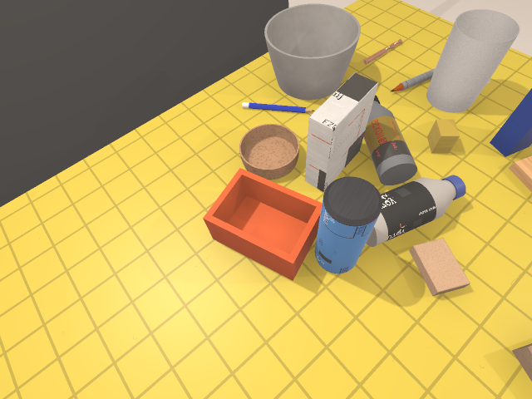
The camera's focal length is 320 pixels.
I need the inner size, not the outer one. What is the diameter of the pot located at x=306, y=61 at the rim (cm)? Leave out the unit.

14.2

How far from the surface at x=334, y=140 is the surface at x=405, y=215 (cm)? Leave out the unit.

12.0

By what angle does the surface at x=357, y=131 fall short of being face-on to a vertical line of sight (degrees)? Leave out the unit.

90

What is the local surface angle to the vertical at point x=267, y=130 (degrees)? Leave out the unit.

3

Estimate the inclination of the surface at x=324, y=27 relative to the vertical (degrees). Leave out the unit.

10

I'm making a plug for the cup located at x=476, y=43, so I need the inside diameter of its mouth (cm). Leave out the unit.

7.6

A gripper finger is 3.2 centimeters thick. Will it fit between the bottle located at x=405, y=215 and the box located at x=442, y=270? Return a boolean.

false

